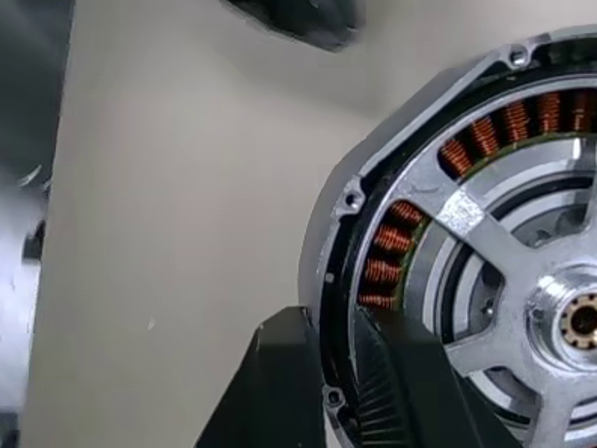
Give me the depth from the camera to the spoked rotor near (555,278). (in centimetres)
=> 9.6 cm
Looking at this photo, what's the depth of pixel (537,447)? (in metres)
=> 0.098 m
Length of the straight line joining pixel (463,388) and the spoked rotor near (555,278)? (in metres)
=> 0.033 m
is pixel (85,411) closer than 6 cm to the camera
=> nope
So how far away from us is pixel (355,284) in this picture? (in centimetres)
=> 10.0 cm
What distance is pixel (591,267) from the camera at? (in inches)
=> 3.8 in
